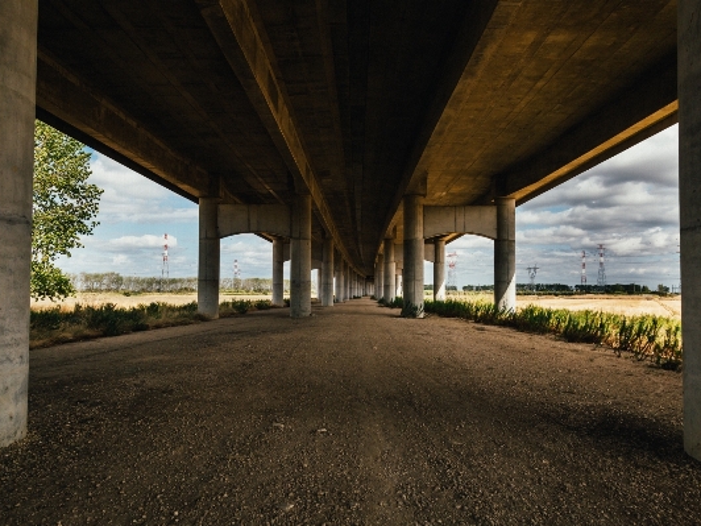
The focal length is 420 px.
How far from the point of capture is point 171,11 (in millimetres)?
8664

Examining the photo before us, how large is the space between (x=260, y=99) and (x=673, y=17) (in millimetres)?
9478

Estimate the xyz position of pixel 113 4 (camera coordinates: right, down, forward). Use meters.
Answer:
(-4.80, -5.25, 8.60)

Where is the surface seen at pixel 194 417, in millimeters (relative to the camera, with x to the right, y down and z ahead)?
(-1742, 1724, 4709)

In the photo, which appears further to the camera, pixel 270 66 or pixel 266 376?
pixel 270 66

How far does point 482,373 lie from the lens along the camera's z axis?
710 cm

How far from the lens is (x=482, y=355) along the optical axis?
9.12m

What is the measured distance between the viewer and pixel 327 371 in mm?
7206

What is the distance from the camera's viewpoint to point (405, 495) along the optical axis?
298 cm

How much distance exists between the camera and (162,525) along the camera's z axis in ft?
8.62

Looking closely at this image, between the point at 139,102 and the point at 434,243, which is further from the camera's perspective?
the point at 434,243

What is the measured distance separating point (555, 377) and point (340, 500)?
206 inches

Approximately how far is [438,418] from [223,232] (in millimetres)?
20912

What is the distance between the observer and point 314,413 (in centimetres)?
483

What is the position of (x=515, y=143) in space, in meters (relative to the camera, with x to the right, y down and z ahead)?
(7.05, -5.10, 17.61)

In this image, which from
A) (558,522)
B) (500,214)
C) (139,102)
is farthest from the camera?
(500,214)

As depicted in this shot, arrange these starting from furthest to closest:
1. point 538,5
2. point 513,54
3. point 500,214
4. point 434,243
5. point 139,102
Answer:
point 434,243 > point 500,214 > point 139,102 > point 513,54 > point 538,5

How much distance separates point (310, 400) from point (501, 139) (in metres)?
15.1

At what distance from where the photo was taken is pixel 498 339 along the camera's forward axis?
1215 centimetres

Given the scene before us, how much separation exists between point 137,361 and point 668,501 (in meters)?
8.36

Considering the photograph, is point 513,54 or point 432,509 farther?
point 513,54

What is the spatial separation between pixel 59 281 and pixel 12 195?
1687cm

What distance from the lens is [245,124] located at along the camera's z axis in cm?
1508
